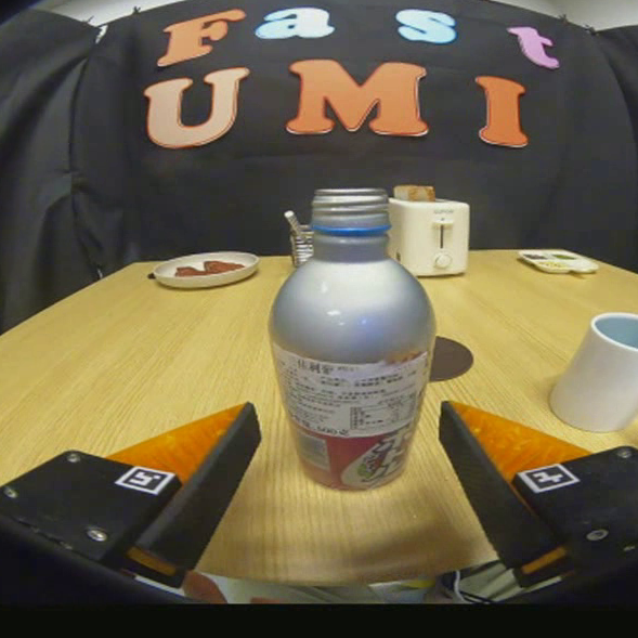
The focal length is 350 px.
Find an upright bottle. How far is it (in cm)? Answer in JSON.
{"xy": [351, 350], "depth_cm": 12.2}
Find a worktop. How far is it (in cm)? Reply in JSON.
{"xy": [114, 359], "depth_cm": 30.8}
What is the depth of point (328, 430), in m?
0.139
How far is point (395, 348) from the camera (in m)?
0.124
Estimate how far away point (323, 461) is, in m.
0.152
